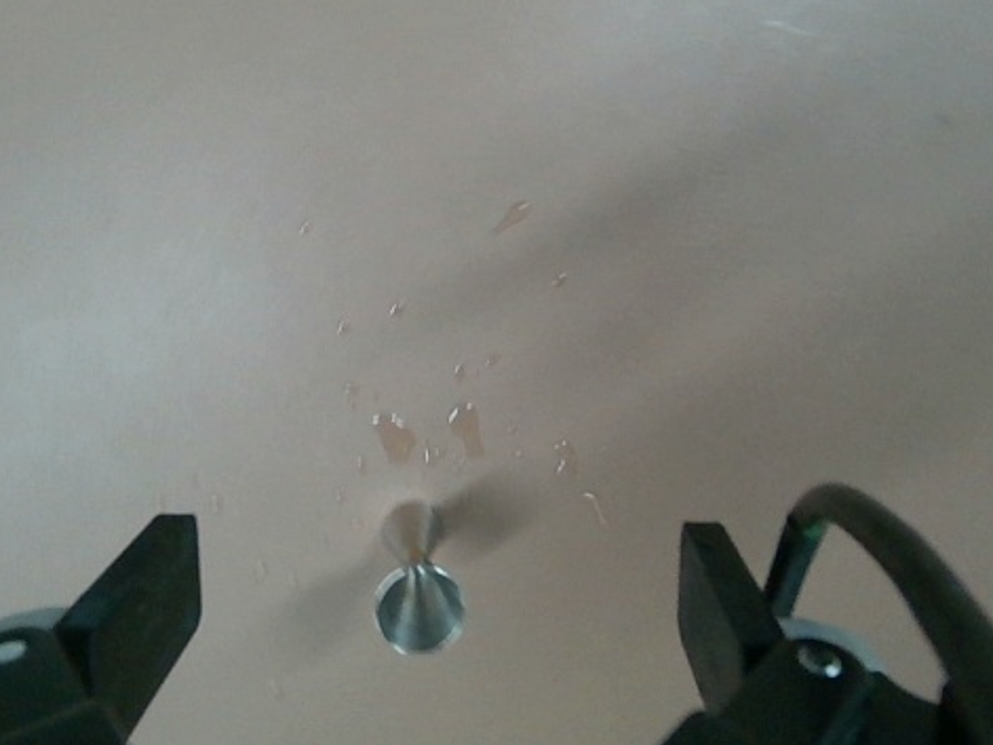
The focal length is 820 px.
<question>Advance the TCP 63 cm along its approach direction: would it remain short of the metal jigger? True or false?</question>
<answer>False</answer>
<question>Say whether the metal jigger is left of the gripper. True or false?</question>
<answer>True</answer>
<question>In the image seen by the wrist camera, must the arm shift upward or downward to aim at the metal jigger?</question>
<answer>Down</answer>
